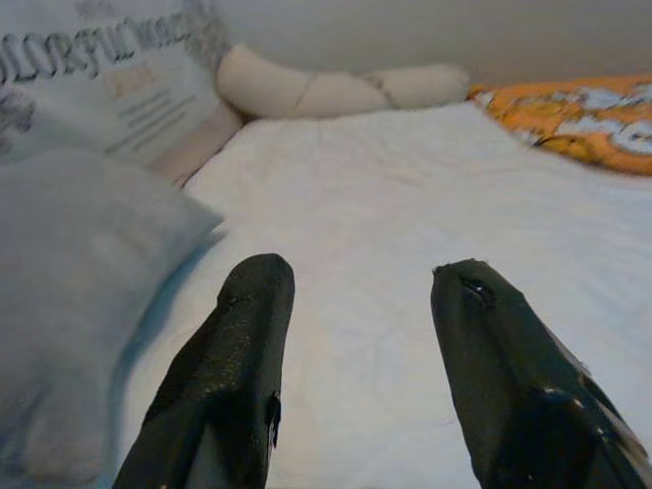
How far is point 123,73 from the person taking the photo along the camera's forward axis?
2.589ft

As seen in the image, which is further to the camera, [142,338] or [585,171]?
[585,171]

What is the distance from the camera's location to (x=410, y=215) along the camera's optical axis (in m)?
0.669

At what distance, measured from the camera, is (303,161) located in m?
0.917

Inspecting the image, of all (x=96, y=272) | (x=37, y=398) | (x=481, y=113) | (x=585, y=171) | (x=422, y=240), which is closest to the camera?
(x=37, y=398)

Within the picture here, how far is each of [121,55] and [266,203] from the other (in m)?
0.405

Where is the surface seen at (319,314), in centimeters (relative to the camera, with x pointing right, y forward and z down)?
(-1.2, 47.8, 7.7)

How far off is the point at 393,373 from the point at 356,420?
6.1 cm

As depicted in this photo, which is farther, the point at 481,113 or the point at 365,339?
the point at 481,113

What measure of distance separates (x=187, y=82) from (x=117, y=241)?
2.347 ft

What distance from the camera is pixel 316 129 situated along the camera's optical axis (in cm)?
112.0

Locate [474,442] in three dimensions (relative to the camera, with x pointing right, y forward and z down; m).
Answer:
(0.026, 0.076, 0.036)

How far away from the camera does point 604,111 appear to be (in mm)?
989

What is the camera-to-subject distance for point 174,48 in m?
0.989

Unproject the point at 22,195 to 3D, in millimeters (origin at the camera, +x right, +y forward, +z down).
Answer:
(-309, 420, -53)

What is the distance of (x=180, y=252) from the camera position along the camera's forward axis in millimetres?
532

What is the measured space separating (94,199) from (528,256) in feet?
1.731

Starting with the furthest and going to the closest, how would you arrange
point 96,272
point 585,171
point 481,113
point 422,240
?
point 481,113
point 585,171
point 422,240
point 96,272

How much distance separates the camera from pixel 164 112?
2.951 ft

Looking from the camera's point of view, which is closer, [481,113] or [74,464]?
[74,464]

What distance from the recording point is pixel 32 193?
1.402 ft

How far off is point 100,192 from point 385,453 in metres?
0.405

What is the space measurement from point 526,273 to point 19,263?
1.736 feet
